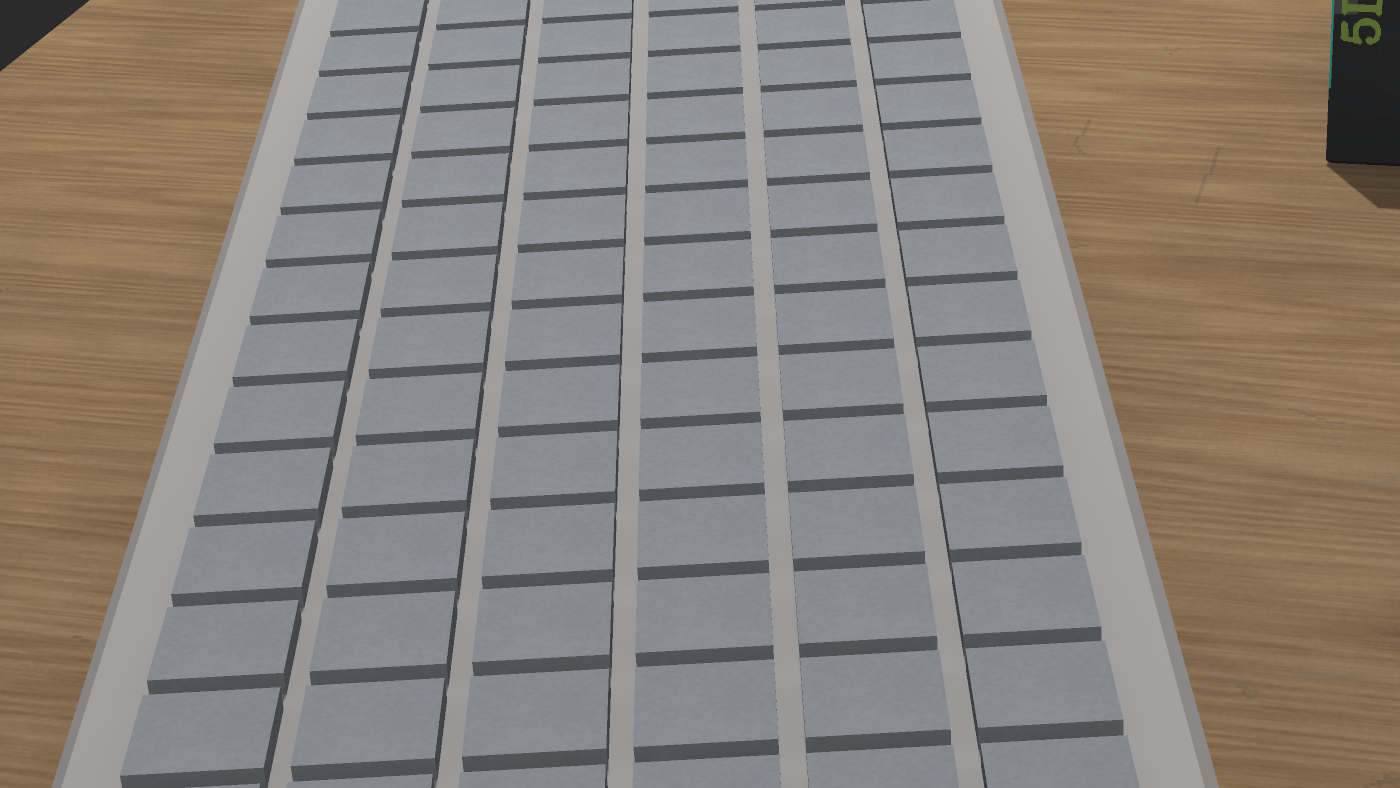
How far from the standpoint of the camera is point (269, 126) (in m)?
0.501

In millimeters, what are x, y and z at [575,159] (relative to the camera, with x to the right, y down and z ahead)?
(-20, -37, 473)

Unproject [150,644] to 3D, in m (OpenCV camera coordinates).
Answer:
(-0.066, 0.030, 0.359)

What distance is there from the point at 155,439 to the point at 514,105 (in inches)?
3.78

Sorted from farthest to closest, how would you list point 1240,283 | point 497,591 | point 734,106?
point 734,106 > point 1240,283 > point 497,591

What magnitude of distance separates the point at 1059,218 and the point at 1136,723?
5.41 inches

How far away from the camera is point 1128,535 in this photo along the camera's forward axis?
0.367 meters

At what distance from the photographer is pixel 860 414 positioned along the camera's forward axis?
1.296ft

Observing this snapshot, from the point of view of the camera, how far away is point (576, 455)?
15.25 inches

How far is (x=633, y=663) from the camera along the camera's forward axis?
348mm

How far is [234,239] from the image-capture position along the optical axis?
0.461 metres

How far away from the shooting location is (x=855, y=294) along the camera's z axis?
424 millimetres

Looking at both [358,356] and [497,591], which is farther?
[358,356]

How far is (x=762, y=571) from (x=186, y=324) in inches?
5.57

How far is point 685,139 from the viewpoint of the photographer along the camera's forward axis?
479mm

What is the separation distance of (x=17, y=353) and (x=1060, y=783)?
0.210 meters

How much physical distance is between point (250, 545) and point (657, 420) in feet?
0.190

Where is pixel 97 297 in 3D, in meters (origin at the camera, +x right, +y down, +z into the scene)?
(-0.097, -0.016, 0.478)

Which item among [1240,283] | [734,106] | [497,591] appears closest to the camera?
[497,591]

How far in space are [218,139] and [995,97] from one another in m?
0.142

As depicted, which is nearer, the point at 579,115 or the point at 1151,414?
the point at 1151,414

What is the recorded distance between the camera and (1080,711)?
32.9 cm
